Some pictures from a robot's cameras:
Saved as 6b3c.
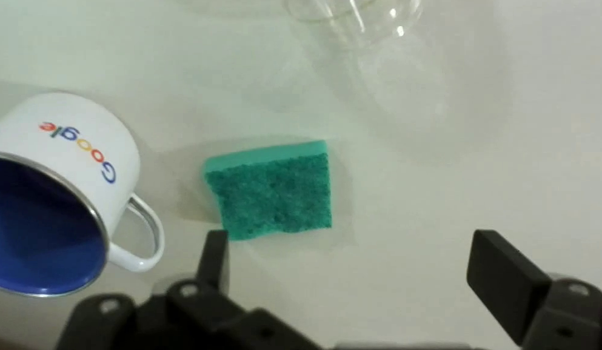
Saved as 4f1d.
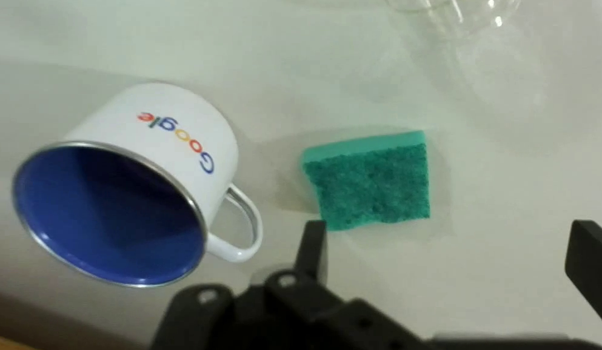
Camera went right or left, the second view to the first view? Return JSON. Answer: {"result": "right"}
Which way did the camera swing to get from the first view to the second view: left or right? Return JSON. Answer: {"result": "left"}
